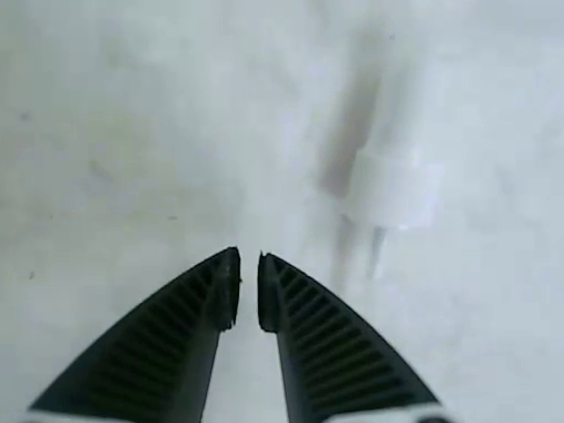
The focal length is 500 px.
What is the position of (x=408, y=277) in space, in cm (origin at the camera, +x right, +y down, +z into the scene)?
(3.9, 2.1, 15.6)

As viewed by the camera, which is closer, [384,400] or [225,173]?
[384,400]

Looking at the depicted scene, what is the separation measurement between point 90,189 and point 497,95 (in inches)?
4.71

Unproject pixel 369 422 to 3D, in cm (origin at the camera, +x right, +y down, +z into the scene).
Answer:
(1.4, 3.3, 7.9)

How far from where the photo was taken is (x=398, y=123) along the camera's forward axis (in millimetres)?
144

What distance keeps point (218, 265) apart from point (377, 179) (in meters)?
0.05

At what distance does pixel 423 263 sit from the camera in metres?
0.15

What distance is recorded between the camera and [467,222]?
0.15m

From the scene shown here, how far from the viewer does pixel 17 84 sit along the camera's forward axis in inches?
5.43

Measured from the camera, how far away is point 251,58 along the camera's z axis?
0.14m

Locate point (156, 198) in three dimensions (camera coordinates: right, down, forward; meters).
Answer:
(-0.037, -0.004, 0.148)

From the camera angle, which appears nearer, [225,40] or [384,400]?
[384,400]

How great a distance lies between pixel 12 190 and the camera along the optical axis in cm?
14.5

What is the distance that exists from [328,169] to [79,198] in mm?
74

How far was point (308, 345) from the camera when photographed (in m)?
0.10

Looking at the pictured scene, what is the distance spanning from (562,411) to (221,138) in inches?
5.69

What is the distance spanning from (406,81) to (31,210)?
0.11 m

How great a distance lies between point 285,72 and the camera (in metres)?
0.14

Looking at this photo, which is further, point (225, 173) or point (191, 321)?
point (225, 173)

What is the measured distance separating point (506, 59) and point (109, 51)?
0.11 meters

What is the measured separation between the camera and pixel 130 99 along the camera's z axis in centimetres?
14.1
